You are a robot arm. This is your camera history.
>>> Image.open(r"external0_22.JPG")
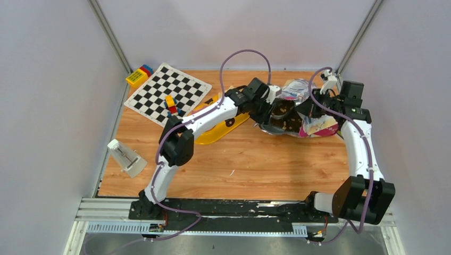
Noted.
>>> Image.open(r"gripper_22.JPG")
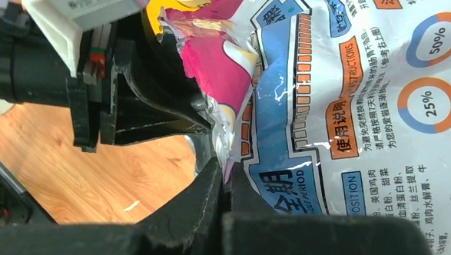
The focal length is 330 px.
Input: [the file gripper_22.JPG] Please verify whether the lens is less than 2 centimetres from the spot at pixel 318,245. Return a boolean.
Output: False
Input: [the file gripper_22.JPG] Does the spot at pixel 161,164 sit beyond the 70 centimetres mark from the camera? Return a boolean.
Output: False
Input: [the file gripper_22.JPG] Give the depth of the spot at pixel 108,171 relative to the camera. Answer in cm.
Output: The camera is separated from the spot at pixel 108,171 by 51.3 centimetres.
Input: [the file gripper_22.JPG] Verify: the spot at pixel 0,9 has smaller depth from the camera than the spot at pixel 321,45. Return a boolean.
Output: False
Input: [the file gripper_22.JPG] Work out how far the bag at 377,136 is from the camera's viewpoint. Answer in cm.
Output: Along the camera's viewing axis, the bag at 377,136 is 13.1 centimetres out.
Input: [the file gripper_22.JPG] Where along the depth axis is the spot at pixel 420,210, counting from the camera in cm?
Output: From the lens, the spot at pixel 420,210 is about 12.9 centimetres away.
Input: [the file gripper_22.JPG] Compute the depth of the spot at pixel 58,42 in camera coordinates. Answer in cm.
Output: From where the picture was taken, the spot at pixel 58,42 is about 15.9 centimetres away.
